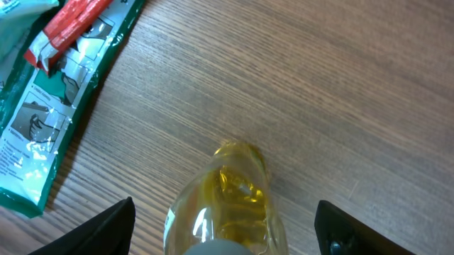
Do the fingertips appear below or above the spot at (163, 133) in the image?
below
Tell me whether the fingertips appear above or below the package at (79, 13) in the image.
below
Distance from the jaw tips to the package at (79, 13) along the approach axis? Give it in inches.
5.6 in
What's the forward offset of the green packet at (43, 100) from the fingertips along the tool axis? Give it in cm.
13.0 cm
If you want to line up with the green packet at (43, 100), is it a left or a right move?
left
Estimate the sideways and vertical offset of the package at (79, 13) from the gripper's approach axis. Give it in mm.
124 mm left and 79 mm up
